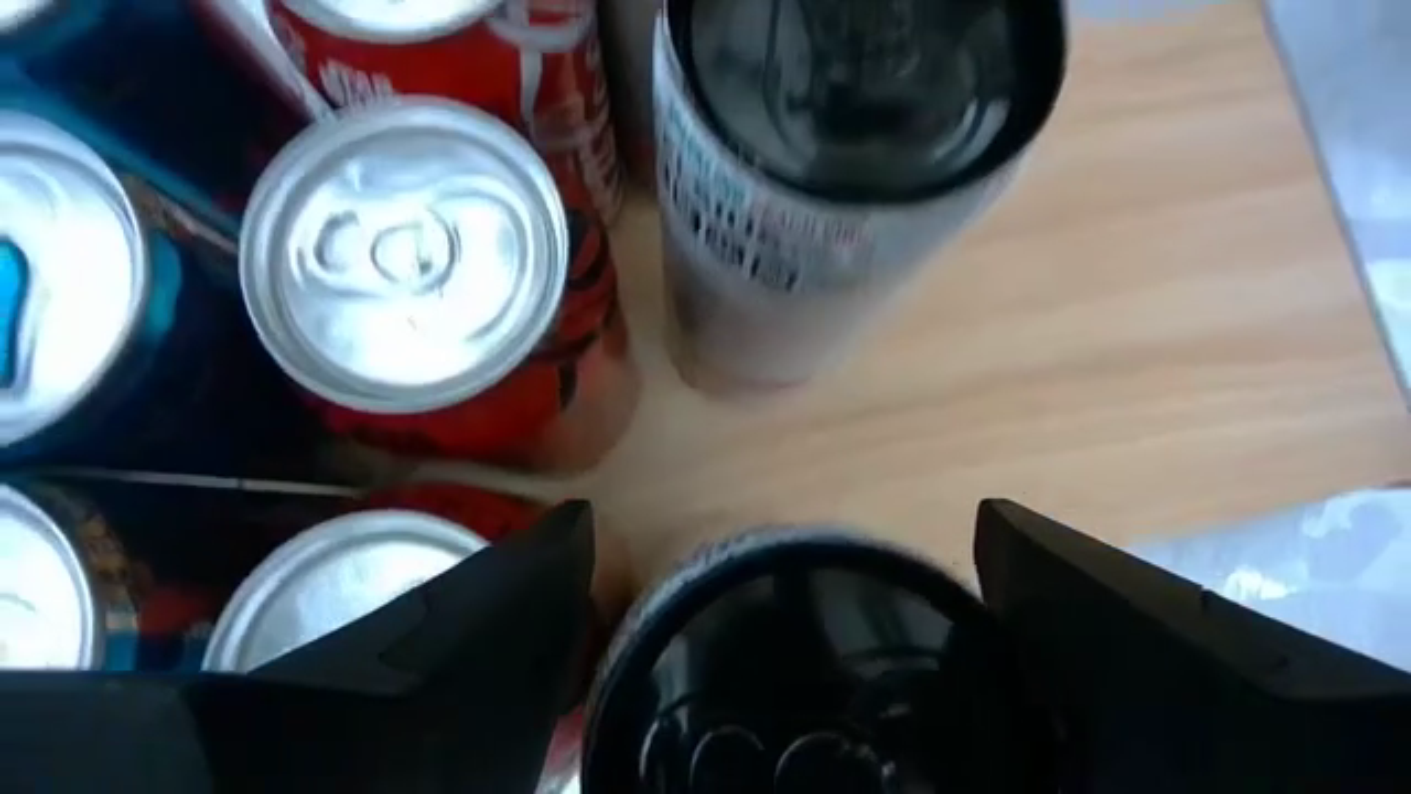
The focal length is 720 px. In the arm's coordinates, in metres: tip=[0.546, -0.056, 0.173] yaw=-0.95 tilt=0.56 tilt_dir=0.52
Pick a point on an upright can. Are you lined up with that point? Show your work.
Upright can: at (796, 676)
Where the gripper would land: (777, 527)
Gap right in the picture ≈ -0.003 m
Gap up in the picture ≈ -0.018 m
Picture right, in the arm's axes = (cos(yaw), sin(yaw)) = (cos(-0.95), sin(-0.95)) = (0.582, -0.813)
Picture up, in the arm's axes = (-sin(yaw), cos(yaw)) = (0.813, 0.582)
Move = gap right * picture right + gap up * picture up = -0.003 * (0.582, -0.813) + (-0.018) * (0.813, 0.582) = (-0.016, -0.008) m
New position = tip + move = (0.546, -0.056) + (-0.016, -0.008) = (0.530, -0.064) m
Length of the move = sqrt((-0.016)^2 + (-0.008)^2) = 0.018 m
Lined up (within 0.02 m)? 0.018 < 0.02, so yes
